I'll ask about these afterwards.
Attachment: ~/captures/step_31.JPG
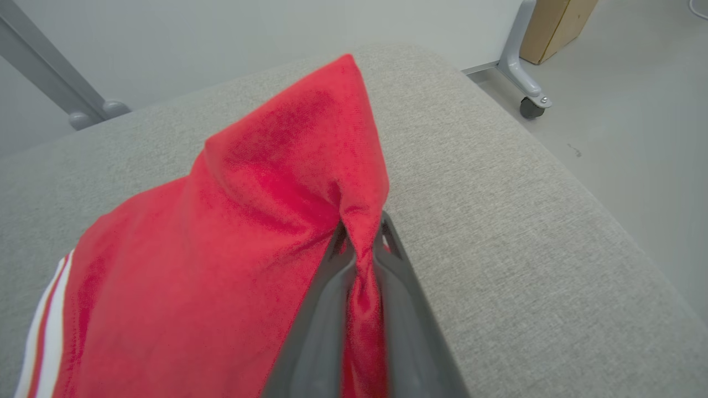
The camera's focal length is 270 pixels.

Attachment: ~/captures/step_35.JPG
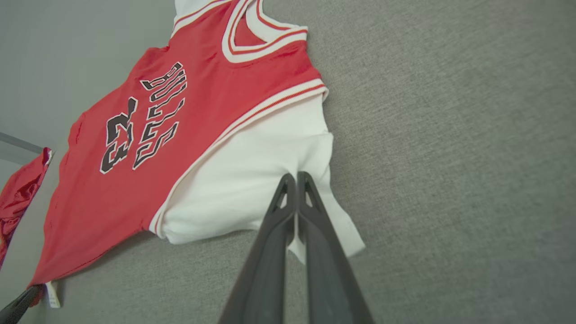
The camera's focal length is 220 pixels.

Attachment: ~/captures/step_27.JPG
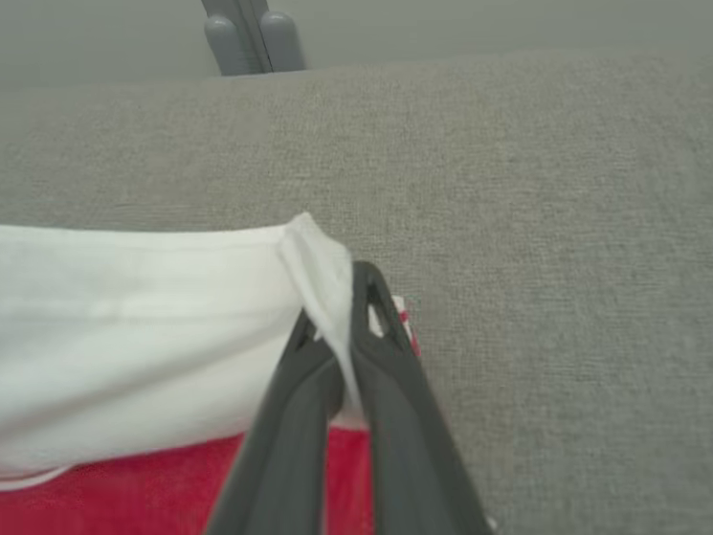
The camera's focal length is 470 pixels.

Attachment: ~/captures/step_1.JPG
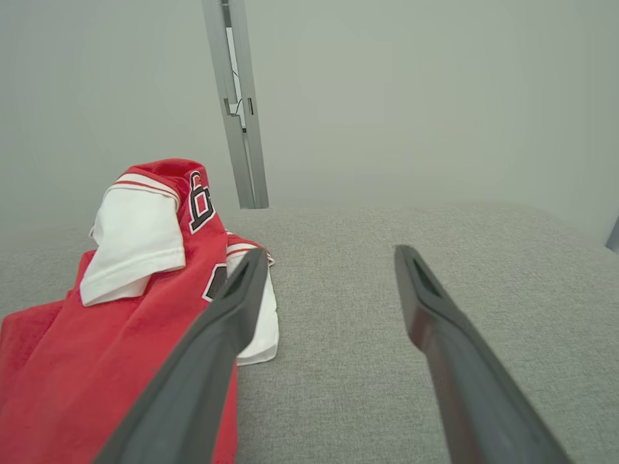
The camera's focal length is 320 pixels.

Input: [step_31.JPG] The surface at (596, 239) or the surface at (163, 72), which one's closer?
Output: The surface at (596, 239)
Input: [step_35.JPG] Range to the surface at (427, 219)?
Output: About 0.113 metres
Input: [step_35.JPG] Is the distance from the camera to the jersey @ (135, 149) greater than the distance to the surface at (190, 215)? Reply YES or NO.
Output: YES
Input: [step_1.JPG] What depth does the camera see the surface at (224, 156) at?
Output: About 0.767 metres
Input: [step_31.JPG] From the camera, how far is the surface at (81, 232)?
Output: About 0.193 metres
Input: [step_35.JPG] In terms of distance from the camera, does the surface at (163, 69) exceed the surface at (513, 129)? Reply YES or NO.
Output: YES
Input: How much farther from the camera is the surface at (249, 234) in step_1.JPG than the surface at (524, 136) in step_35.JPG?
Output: 0.310 metres
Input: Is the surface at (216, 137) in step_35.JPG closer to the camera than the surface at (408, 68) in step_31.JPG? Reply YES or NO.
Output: YES
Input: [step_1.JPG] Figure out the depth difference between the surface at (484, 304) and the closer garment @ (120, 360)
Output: About 0.088 metres
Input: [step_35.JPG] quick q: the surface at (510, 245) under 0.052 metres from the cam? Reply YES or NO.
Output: NO
